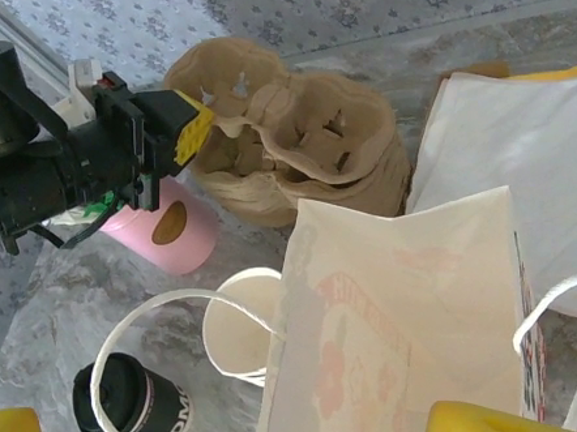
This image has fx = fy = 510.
[request] To push the coffee cup seen at column 144, row 405 away from the gripper, which side of it should your hand go on, left or right, as seen from the camera?
[reply] Right
[request] For the longest reach from an image edge to the coffee cup seen at column 144, row 405, should the arm enter from the left or right edge?
[reply] Right
